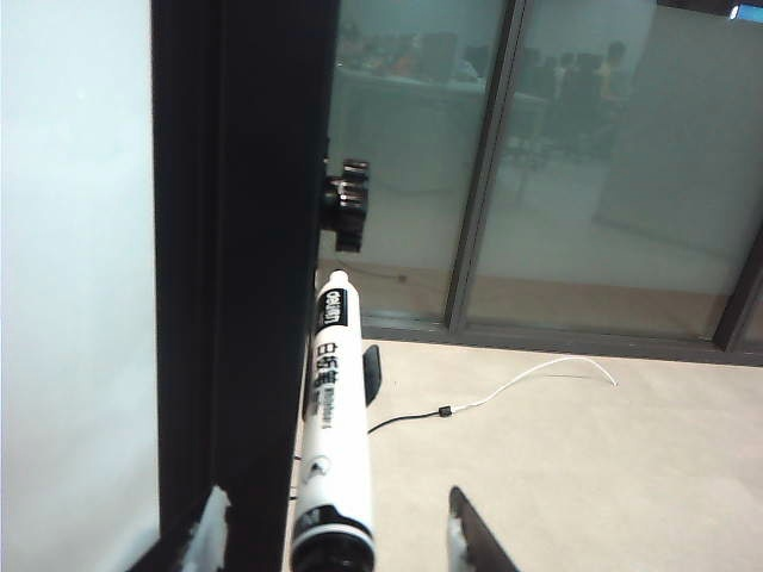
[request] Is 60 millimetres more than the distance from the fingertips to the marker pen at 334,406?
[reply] yes
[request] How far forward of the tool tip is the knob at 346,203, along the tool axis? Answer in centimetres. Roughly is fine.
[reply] 5
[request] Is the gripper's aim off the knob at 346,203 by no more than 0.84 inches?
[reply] no
